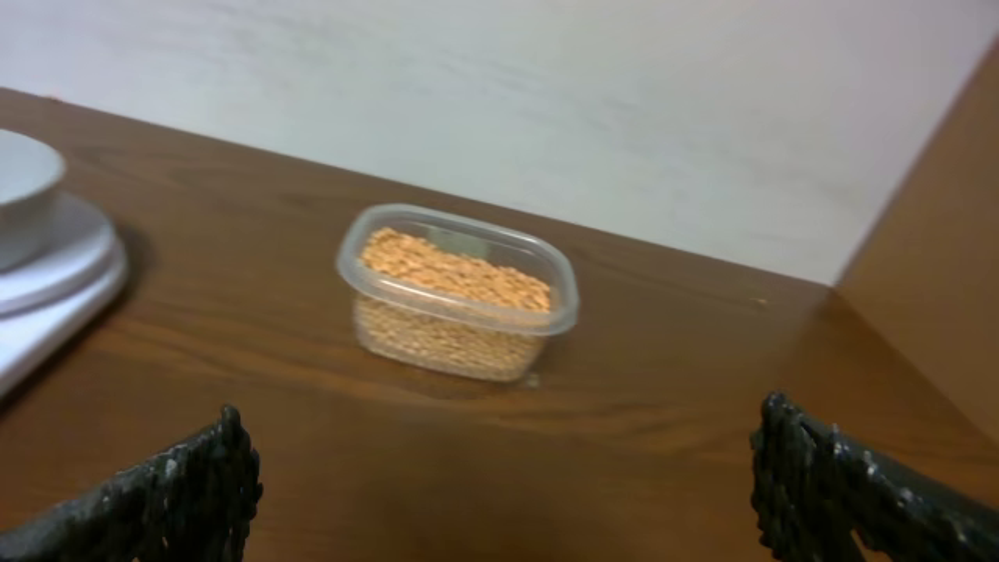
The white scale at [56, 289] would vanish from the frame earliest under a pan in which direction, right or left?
right

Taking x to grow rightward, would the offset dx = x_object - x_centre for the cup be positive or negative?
negative

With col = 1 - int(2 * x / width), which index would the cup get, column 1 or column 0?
column 1

